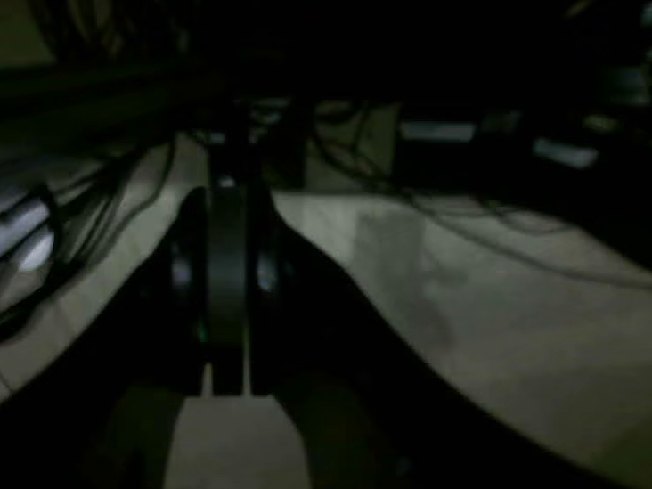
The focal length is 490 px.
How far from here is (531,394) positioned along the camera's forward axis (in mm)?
212

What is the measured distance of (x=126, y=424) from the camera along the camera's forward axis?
0.06 m

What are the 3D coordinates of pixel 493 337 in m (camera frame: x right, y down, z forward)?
(0.067, 0.038, 0.207)

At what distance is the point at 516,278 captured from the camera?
0.20 meters

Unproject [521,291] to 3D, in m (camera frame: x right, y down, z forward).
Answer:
(0.075, 0.018, 0.199)

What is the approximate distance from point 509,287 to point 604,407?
66 millimetres

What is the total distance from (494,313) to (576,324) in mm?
30

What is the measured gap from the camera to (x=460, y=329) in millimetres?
207

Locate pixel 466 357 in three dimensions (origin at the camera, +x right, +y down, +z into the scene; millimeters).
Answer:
(57, 47, 210)

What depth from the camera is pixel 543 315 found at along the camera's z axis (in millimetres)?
201

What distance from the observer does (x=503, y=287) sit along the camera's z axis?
19.9cm

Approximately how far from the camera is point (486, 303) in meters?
0.20

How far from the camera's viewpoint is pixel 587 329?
0.20 metres

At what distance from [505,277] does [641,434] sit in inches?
3.45

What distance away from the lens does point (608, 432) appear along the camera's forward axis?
213mm
